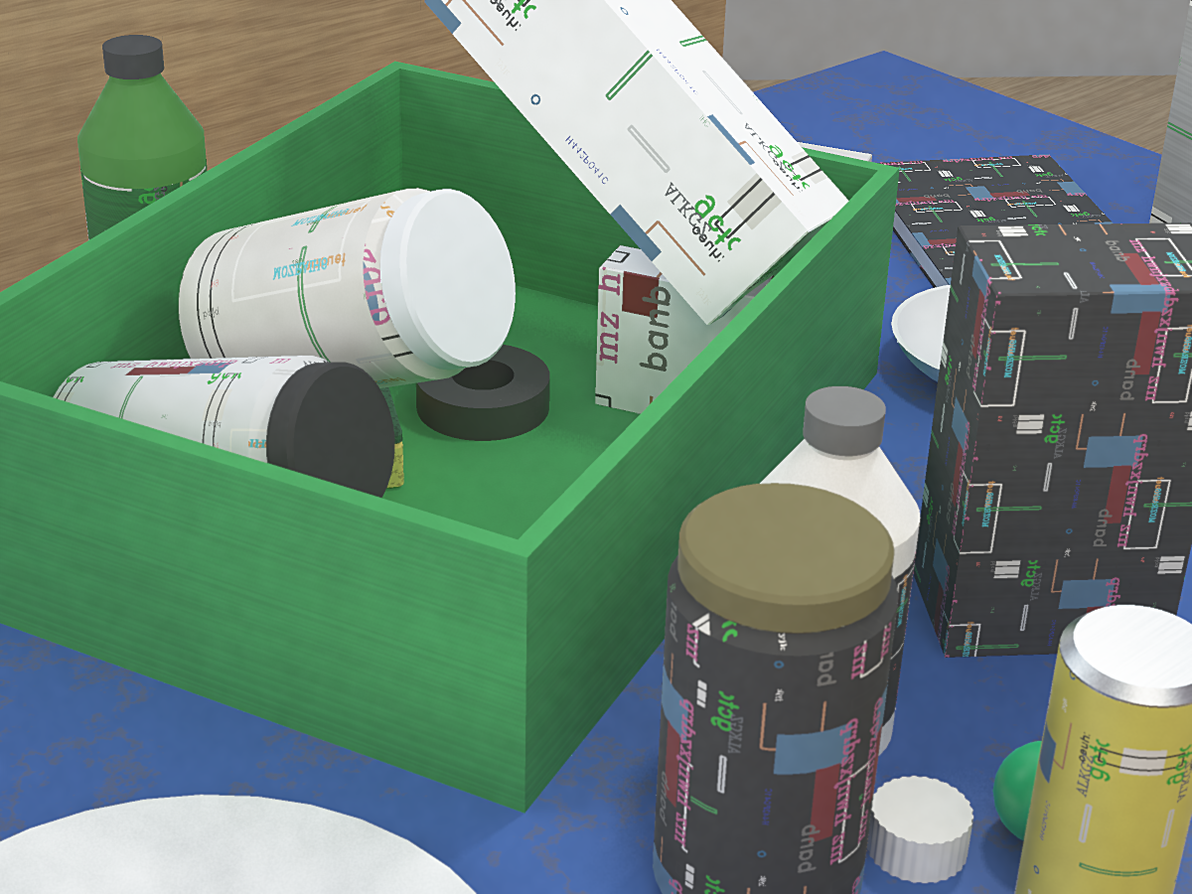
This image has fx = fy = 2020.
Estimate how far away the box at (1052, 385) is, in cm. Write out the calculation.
True size ≈ 18.7 cm
Edges: (1052, 224), (1052, 654)
Apparent size = 654 - 224 = 430 px
Distance from the camera = focal length · true size / apparent size = 2020 · 18.7 / 430 = 87.8 cm
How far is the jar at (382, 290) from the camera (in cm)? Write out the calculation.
True size ≈ 15.6 cm
Edges: (181, 324), (512, 269)
Apparent size = √((512 - 181)² + (324 - 269)²) = 336 px
Distance from the camera = focal length · true size / apparent size = 2020 · 15.6 / 336 = 93.8 cm
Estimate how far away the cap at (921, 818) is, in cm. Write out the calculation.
True size ≈ 4.1 cm
Edges: (913, 881), (927, 778)
Apparent size = √((927 - 913)² + (881 - 778)²) = 104 px
Distance from the camera = focal length · true size / apparent size = 2020 · 4.1 / 104 = 79.6 cm
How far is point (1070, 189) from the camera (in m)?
1.275
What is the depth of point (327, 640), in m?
0.791
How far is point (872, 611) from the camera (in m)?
0.665
